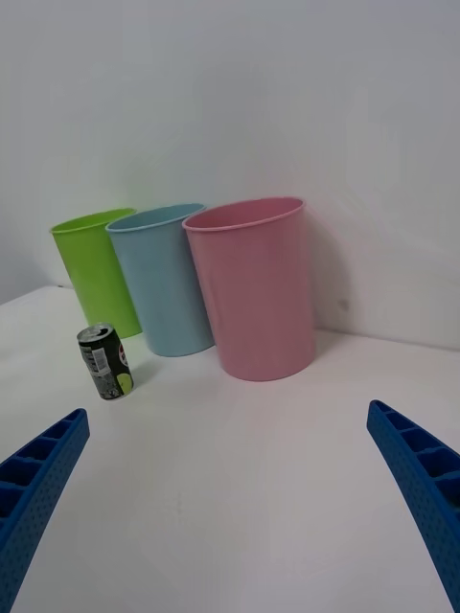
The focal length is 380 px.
How far is the surface at column 263, row 124 located from the surface at column 128, row 10 in cm?
29.1

Can you tell how far the pink bin is from the camera in cm?
46.4

Find a lime green bin and give the pixel.
column 95, row 268

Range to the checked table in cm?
Can't see any checked table

Give a pixel on the small silver-grey aluminum can, and its distance along the optical axis in cm.
column 104, row 360, 52.3cm

How far back from the lens is the light blue bin in cm?
56.9

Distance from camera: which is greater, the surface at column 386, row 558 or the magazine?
Not in frame

